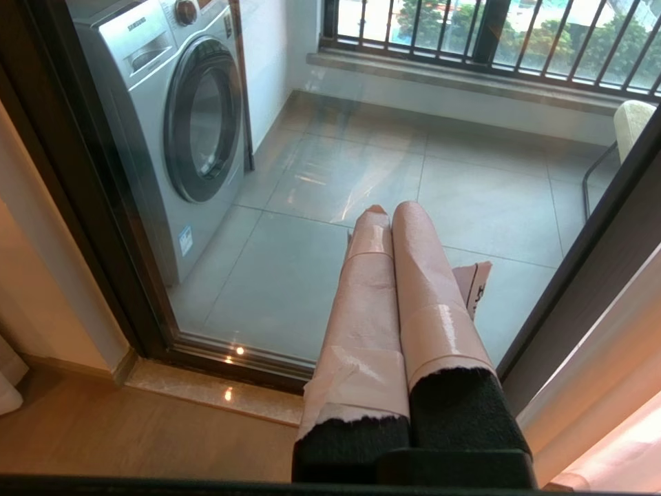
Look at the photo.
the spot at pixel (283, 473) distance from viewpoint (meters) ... 1.141
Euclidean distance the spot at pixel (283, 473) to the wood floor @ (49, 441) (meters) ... 0.607
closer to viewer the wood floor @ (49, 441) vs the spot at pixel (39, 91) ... spot at pixel (39, 91)
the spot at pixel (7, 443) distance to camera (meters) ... 1.169
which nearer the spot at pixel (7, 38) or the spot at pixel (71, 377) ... spot at pixel (7, 38)
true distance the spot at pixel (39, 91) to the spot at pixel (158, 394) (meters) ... 0.859
